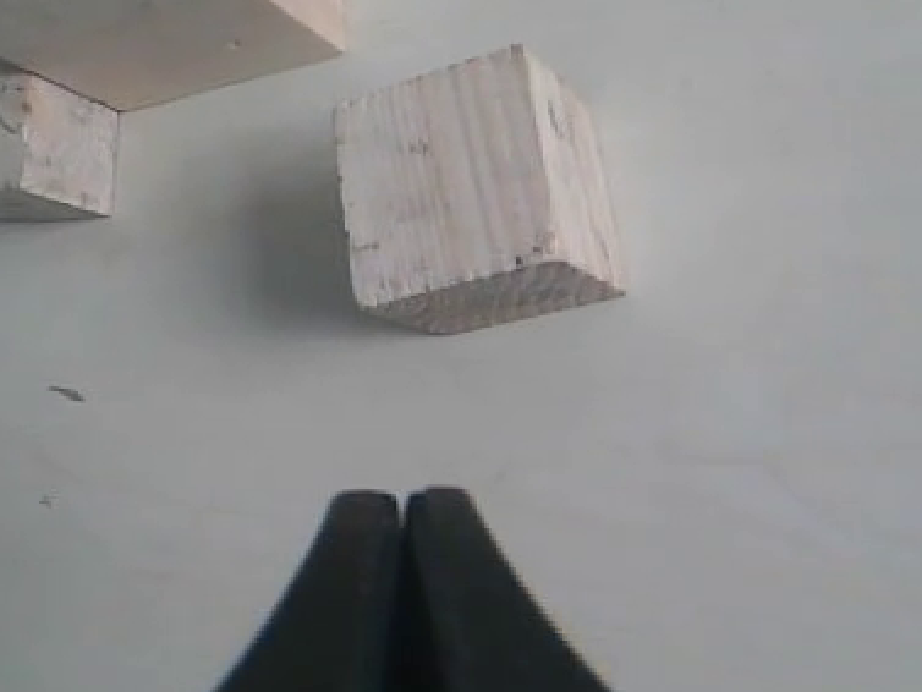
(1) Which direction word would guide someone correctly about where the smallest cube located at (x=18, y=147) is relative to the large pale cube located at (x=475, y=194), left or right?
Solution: left
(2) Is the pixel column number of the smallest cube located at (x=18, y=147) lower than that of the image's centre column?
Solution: yes
